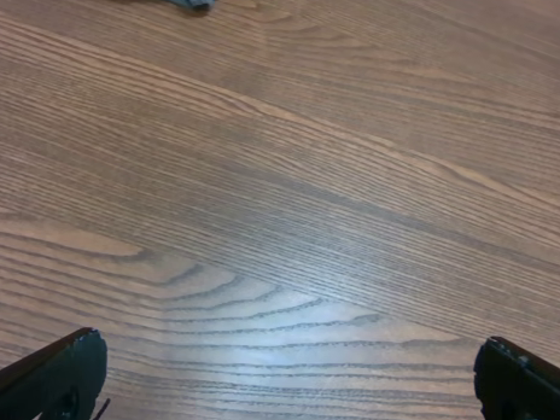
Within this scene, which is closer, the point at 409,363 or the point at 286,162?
the point at 409,363

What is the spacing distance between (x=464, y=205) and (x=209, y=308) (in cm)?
24.5

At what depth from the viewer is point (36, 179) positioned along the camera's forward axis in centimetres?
29.0

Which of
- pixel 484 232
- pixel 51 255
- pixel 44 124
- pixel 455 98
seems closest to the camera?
pixel 51 255

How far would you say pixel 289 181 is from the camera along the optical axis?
1.083 ft

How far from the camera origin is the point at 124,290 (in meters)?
0.27

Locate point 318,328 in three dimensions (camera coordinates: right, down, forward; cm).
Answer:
(2.8, 8.7, 28.5)

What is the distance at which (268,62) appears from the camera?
37.9 cm

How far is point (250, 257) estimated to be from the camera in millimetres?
297

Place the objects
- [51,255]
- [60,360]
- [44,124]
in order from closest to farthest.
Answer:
[60,360] → [51,255] → [44,124]

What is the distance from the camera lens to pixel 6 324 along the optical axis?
249 millimetres

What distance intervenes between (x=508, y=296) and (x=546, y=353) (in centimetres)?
5.2

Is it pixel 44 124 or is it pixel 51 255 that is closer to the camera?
pixel 51 255

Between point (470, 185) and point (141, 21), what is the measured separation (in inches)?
13.61

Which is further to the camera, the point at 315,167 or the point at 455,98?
the point at 455,98

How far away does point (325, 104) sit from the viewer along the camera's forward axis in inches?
14.66

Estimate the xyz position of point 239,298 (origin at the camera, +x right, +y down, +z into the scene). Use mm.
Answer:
(-29, 64, 283)

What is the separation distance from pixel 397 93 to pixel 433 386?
275 millimetres

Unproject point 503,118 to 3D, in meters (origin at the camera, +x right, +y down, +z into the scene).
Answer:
(0.243, -0.099, 0.415)

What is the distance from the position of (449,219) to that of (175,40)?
300 mm

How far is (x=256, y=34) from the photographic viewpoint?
0.39 m

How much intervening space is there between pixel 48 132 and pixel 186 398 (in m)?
0.22

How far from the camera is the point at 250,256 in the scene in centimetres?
29.8
